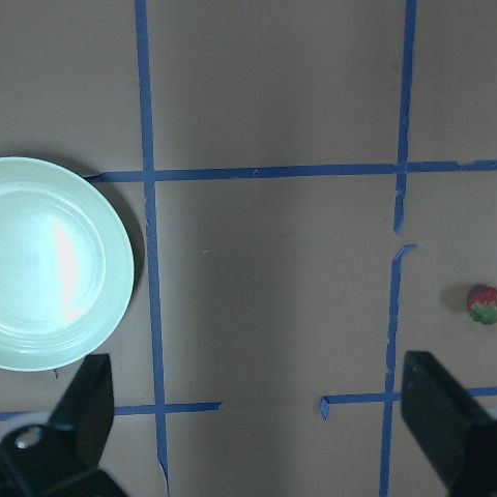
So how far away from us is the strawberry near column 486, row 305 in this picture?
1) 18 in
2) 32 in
1
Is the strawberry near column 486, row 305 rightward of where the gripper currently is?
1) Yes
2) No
1
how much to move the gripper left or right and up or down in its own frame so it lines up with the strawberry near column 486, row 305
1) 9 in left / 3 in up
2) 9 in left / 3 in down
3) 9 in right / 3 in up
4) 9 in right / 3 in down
4
